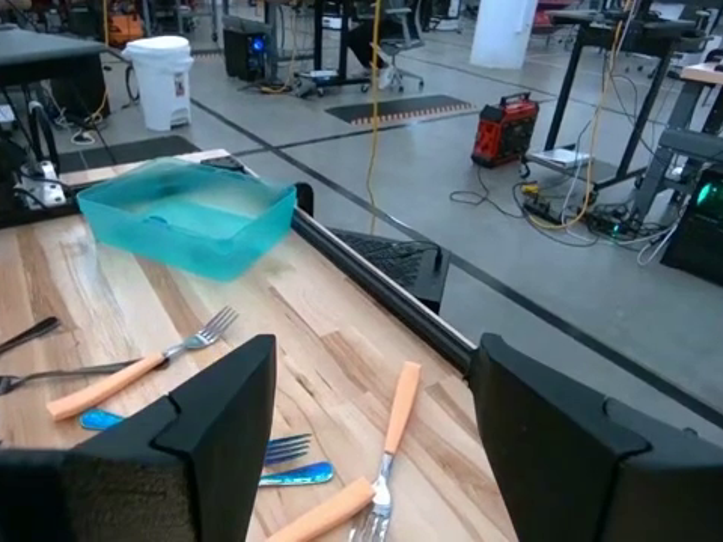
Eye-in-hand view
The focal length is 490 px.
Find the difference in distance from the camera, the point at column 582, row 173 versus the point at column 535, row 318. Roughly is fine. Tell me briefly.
About 1.3 meters.

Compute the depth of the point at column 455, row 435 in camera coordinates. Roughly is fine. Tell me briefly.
Estimated at 0.4 meters.

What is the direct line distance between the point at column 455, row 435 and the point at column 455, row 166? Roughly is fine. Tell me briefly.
They're about 3.5 meters apart.

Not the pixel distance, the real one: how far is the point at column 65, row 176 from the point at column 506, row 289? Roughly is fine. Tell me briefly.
~2.0 meters

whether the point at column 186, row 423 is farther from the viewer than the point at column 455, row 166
no

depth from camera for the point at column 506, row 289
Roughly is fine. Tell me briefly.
It's about 2.4 meters away.

